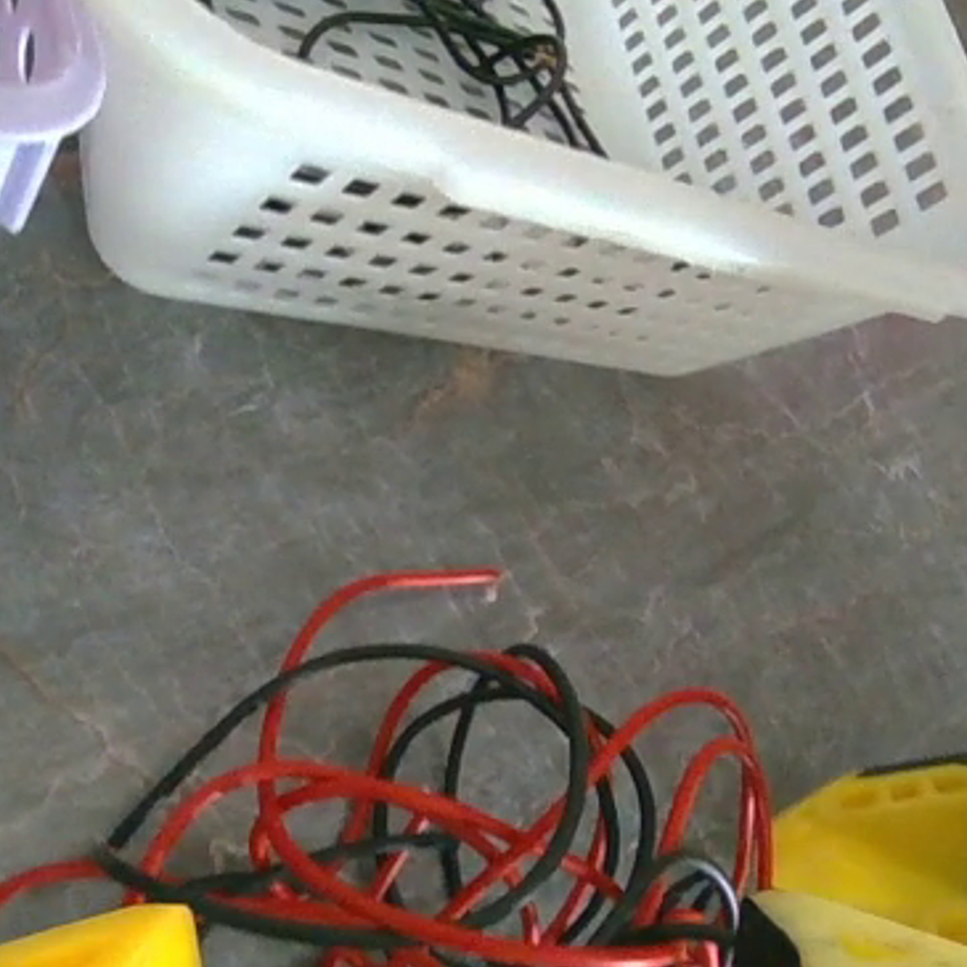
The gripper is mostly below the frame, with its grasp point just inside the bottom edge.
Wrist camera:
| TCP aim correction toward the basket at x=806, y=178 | 11 cm to the right; 4 cm up. |
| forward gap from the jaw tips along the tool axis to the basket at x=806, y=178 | 28 cm. |
